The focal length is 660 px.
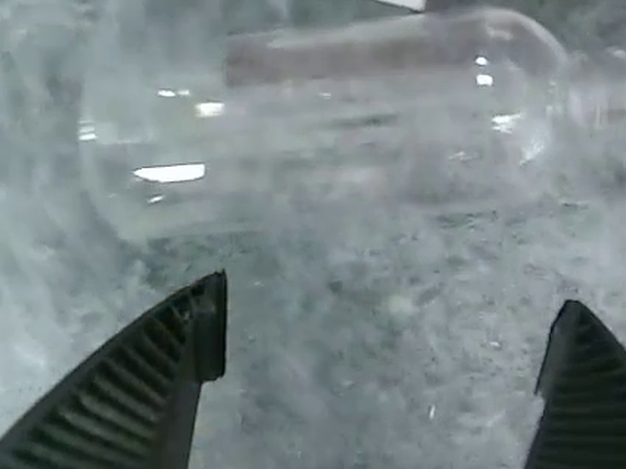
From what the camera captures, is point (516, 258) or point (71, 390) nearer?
point (71, 390)

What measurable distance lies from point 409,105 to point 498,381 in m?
0.080

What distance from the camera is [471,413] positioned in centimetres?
19.1

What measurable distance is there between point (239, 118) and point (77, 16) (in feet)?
0.159

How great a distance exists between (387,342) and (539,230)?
1.99 inches

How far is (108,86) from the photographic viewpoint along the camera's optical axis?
0.170 m

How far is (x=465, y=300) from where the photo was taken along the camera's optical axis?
0.178 m

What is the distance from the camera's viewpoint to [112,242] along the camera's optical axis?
18.5 cm

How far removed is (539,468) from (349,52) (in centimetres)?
10.4

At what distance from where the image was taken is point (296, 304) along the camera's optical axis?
18.5 centimetres

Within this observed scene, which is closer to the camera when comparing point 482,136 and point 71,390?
point 71,390

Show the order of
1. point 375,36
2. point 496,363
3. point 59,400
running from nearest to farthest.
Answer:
point 59,400, point 375,36, point 496,363

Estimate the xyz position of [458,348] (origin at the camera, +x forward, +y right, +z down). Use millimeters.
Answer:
(184, 39, 31)

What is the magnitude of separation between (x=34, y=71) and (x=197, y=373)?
101mm

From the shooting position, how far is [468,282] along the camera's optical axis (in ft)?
0.578

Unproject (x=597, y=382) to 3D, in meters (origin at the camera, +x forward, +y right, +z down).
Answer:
(0.103, 0.043, 0.022)

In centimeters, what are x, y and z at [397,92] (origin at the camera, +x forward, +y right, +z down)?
(16.0, 2.1, -3.5)

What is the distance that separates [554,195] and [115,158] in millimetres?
113

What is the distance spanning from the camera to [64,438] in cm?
9.0

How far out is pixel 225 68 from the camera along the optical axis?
6.46 inches

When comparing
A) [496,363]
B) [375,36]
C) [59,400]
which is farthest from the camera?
[496,363]

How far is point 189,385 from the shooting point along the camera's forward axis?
11.1 centimetres

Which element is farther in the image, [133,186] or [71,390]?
[133,186]
